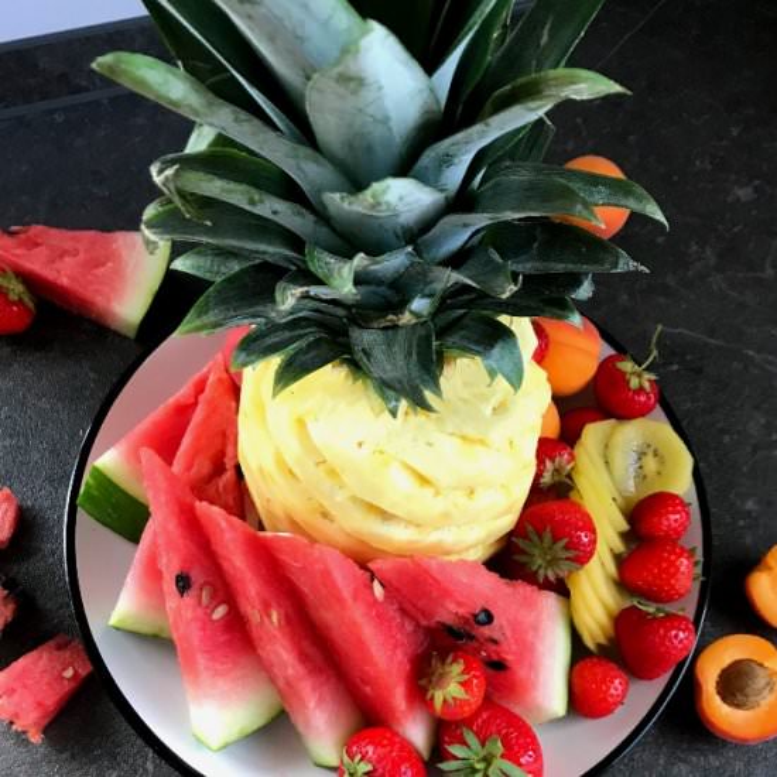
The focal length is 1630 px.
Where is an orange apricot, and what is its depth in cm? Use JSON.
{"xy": [602, 211], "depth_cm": 79.3}
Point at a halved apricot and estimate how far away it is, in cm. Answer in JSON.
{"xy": [570, 355], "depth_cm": 73.7}
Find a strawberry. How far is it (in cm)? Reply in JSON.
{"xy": [627, 384], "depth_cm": 72.6}
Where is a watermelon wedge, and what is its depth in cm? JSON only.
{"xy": [204, 620], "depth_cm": 67.5}
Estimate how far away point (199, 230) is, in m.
0.573
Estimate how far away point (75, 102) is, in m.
0.885
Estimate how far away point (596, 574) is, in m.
0.692
